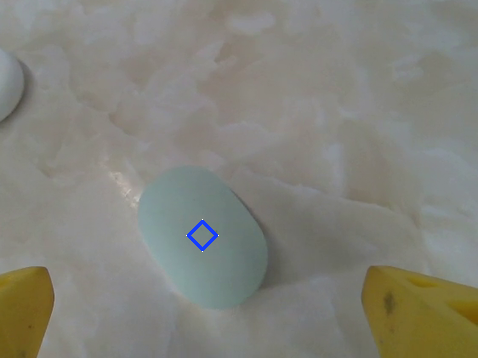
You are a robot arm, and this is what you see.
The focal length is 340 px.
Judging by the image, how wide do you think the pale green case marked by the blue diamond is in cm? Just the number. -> 4.6
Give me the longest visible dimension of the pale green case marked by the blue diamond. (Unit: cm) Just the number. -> 6.8
